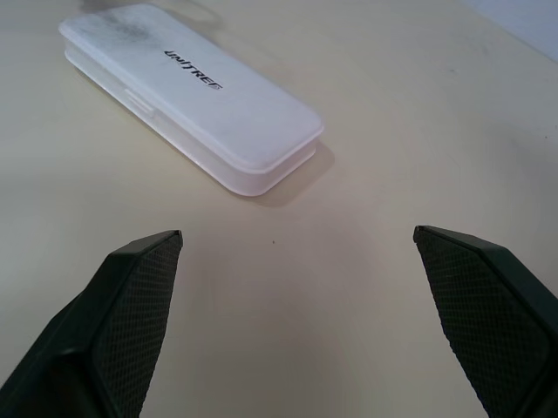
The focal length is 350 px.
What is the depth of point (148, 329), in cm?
7.5
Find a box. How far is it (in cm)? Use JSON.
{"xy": [194, 91], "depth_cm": 20.8}
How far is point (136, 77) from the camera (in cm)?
20.4
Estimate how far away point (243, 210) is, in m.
0.197
